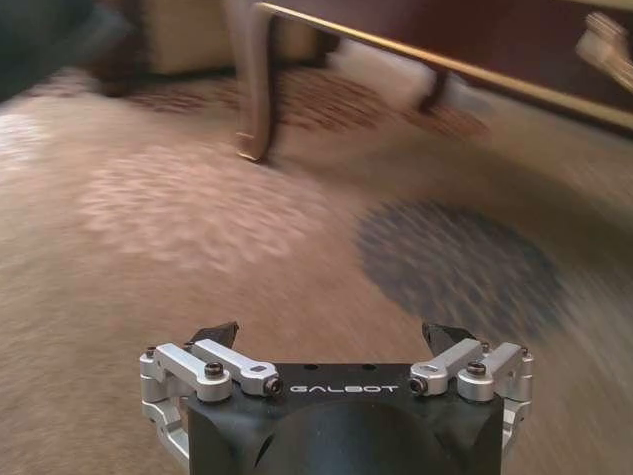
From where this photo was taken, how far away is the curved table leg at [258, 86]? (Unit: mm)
Approximately 784 mm.

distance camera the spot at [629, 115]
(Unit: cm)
Approximately 36.2 cm.

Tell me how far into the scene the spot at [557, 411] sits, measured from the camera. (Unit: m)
Approximately 0.484 m.

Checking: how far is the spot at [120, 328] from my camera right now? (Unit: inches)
Approximately 19.8 in.

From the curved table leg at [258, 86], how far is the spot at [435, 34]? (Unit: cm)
Approximately 40.9 cm.

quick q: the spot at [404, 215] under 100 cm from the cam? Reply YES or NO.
YES.

